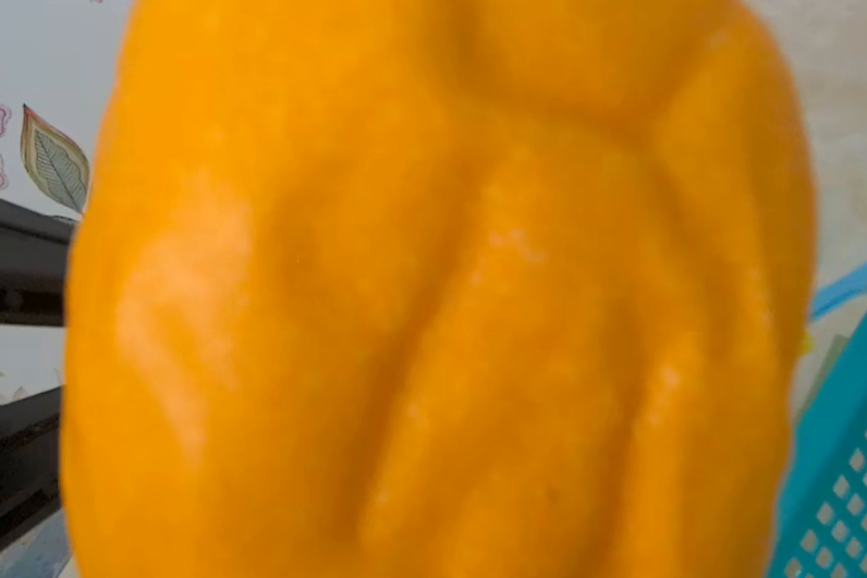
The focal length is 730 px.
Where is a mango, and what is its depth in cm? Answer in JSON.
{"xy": [435, 314], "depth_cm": 5.9}
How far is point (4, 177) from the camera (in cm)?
55.9
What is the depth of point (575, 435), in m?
0.06
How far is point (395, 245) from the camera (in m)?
0.06
